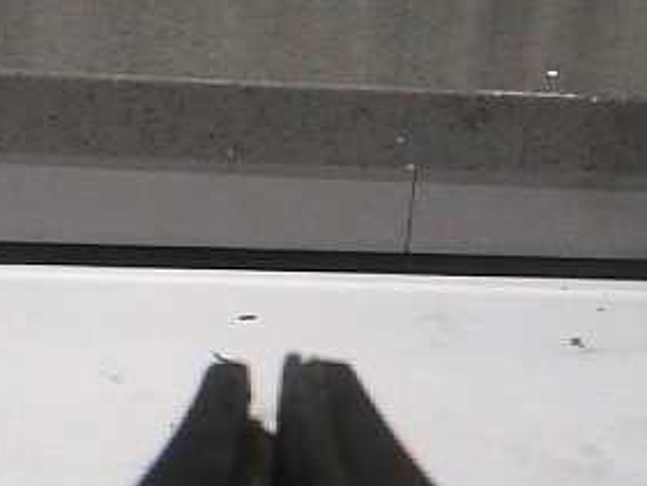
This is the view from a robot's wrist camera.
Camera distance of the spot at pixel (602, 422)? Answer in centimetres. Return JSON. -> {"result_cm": 45.2}
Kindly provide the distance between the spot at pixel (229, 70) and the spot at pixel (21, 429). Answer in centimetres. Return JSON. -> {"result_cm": 18.8}
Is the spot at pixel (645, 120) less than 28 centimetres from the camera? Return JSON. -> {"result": false}
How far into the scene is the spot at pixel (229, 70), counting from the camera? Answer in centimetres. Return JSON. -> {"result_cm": 51.3}
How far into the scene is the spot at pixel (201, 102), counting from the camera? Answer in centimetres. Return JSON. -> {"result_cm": 50.0}
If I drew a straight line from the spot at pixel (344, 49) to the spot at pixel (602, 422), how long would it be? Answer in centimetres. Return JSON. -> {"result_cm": 21.9}
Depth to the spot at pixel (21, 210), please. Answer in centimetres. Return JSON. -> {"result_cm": 52.4}
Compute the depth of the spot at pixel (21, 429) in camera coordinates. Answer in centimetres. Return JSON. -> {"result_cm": 41.9}
